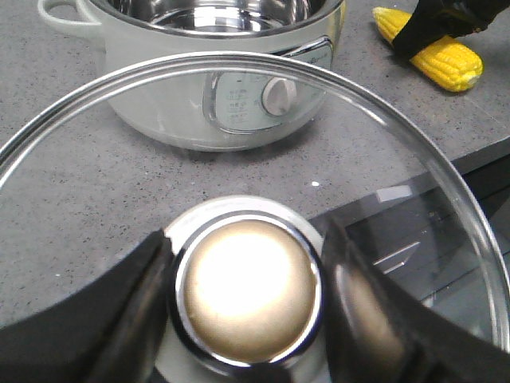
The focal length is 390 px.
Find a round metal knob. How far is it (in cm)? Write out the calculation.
Position in the image: (250, 278)
Edges: (249, 219), (249, 363)
Span in pixels = 363 - 219 = 144 px
Actual span ≈ 3.7 cm
Depth = focal length × actual span / span in pixels = 390 × 3.7 / 144 = 10.0 cm
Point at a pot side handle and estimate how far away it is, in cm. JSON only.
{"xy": [89, 29], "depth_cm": 30.9}
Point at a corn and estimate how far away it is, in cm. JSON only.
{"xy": [447, 61], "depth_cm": 46.2}
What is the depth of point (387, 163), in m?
0.403
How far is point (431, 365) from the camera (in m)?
0.064
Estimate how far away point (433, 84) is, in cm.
49.2
